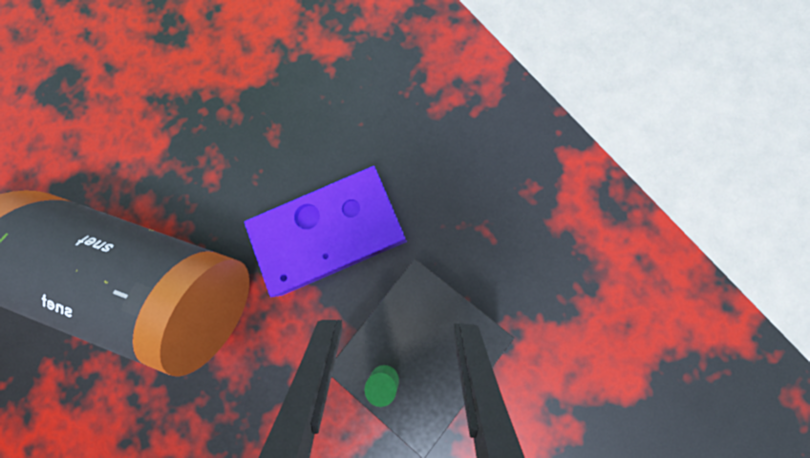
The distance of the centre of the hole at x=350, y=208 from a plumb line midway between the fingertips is 7cm.
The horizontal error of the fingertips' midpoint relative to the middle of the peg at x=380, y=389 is 4cm.
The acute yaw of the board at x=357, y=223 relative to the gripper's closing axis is 25°.
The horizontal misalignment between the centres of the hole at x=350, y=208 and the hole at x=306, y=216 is 3cm.
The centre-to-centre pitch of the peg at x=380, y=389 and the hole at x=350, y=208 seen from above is 10cm.
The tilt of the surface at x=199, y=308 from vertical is 0°.
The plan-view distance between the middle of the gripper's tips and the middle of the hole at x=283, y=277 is 8cm.
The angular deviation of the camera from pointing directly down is 9°.
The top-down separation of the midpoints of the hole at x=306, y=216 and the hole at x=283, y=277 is 4cm.
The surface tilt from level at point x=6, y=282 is 18°.
